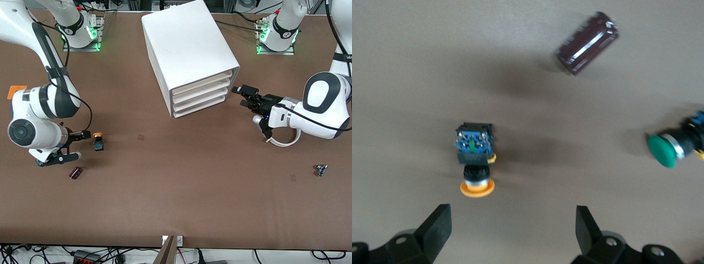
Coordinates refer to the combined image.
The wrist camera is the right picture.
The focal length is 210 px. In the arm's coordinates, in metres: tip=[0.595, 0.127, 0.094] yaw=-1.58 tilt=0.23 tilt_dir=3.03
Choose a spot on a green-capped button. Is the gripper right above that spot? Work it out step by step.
Green-capped button: at (668, 150)
Where the gripper would land: (521, 155)
Gap right in the picture ≈ 0.154 m
Gap up in the picture ≈ 0.019 m
Picture right, in the arm's axes = (cos(yaw), sin(yaw)) = (cos(-1.58), sin(-1.58)) = (-0.009, -1.000)
Picture up, in the arm's axes = (-sin(yaw), cos(yaw)) = (1.000, -0.009)
Move = gap right × picture right + gap up × picture up = 0.154 × (-0.009, -1.000) + 0.019 × (1.000, -0.009) = (0.018, -0.154) m
New position = tip + move = (0.595, 0.127) + (0.018, -0.154) = (0.613, -0.027) m
Length of the move = √(0.018² + (-0.154)²) = 0.155 m
Lined up (within 0.02 m)? 0.155 ≥ 0.02, so no
